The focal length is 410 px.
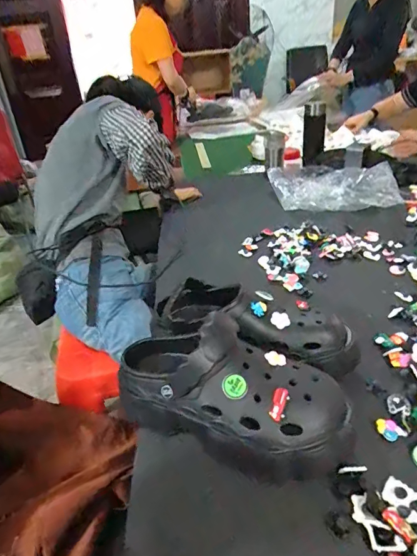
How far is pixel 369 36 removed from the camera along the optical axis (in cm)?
234.4

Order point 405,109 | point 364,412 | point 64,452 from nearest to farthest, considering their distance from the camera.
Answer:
1. point 364,412
2. point 64,452
3. point 405,109

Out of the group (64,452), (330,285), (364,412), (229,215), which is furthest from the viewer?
(229,215)

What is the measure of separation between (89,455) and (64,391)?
0.218 meters

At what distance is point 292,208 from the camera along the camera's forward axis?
1056 mm

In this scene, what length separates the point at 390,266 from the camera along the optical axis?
766mm

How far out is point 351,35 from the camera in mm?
2356

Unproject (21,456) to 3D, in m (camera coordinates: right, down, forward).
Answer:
(-0.385, 0.368, 0.838)

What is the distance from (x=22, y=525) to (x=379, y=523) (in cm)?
62.4

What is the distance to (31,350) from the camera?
69.67 inches

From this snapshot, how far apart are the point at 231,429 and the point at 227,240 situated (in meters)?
0.888

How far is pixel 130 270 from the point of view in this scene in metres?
1.061

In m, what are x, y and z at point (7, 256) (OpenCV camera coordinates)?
(-1.061, -0.114, 2.140)

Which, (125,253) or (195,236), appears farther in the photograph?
(195,236)

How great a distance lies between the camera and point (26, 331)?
1.943 meters

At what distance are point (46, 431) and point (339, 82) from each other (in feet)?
7.539

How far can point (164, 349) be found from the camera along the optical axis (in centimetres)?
52.9

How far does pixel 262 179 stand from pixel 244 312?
3.031 ft

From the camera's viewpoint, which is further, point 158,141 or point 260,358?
point 158,141

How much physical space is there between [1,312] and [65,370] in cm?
128.2

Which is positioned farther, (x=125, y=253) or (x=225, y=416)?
(x=125, y=253)

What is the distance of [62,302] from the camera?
97.2 cm

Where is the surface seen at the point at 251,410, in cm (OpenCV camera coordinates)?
(4.4, 13.6, 41.7)
